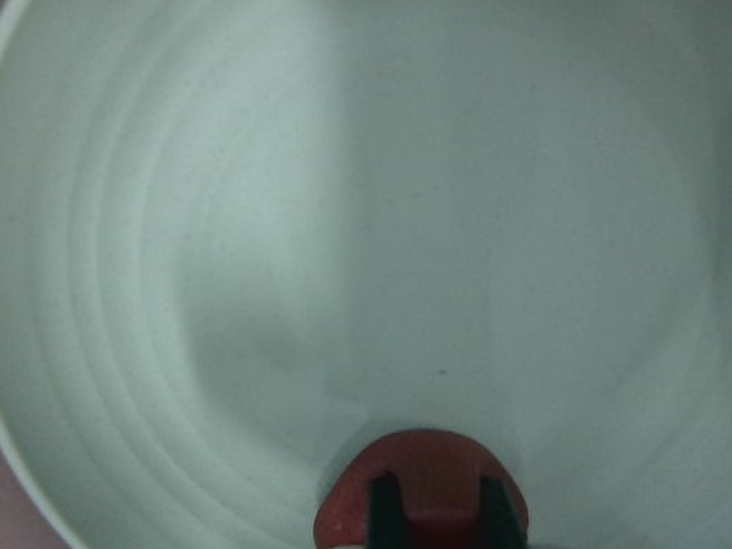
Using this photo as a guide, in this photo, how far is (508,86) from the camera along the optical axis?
0.445 feet

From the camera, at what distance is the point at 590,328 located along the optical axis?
0.150 meters

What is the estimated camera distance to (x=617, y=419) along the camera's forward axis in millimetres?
158

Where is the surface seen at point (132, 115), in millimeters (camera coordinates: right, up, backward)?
(-46, 31, -129)

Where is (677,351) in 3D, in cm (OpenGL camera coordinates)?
(7.5, -1.9, -15.2)

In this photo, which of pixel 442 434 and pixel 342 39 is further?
pixel 442 434

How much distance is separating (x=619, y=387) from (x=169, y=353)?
0.108 metres

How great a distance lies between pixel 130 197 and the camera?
136 millimetres

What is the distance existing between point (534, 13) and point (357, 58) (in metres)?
0.037

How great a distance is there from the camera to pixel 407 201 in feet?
0.468

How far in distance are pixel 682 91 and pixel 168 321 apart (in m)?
0.123

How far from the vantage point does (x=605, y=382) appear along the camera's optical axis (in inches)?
6.10

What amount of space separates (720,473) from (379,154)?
0.116m

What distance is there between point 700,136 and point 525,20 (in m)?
0.047

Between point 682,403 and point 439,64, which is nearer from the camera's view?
point 439,64

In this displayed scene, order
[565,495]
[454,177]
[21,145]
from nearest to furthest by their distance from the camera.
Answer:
[21,145] < [454,177] < [565,495]

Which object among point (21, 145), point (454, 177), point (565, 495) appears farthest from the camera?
point (565, 495)

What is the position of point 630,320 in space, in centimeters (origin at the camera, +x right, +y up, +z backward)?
(6.2, -1.1, -15.0)

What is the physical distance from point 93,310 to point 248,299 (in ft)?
0.107

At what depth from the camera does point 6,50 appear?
109 mm

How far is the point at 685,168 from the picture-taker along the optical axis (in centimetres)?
14.1

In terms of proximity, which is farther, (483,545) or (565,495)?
(565,495)

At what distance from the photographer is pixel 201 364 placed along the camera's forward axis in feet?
0.493
